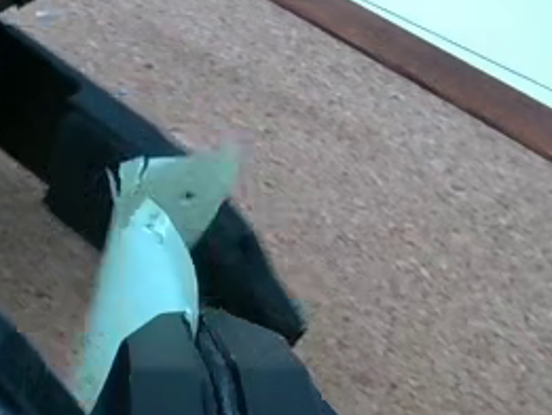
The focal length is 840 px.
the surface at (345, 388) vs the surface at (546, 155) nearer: The surface at (345, 388)
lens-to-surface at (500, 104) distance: 0.254 m
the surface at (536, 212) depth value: 0.228 m
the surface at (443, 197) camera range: 0.228 m
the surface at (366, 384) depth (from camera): 0.184 m
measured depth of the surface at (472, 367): 0.191 m
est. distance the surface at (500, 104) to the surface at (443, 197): 0.042 m
